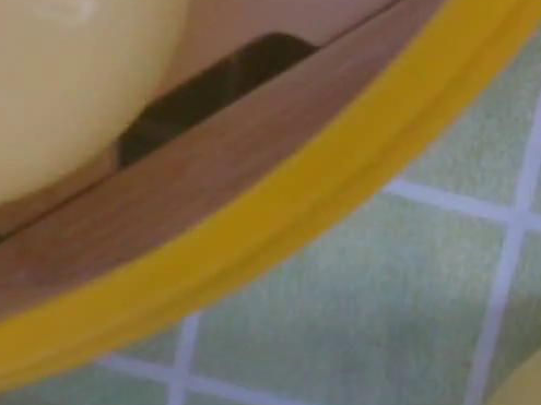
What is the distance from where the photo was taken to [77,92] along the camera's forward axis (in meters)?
0.098

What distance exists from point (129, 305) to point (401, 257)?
0.195ft

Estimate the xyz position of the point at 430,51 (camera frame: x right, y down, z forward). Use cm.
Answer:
(1.4, -1.3, 8.6)

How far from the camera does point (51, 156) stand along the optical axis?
0.334ft

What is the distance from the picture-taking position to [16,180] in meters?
0.102

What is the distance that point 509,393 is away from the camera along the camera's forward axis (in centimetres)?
14.0

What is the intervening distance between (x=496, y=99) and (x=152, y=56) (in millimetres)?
56

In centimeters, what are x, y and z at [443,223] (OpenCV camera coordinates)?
(2.5, 0.3, 14.5)

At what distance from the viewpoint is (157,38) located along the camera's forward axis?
0.347 feet

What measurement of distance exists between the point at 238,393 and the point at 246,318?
1.3 cm

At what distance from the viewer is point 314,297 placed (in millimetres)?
154

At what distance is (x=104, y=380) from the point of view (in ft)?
0.557

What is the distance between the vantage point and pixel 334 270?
0.153m

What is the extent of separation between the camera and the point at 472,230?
143 millimetres

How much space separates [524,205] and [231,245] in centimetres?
6.1

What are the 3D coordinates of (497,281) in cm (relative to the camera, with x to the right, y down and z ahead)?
(3.3, 1.2, 14.3)
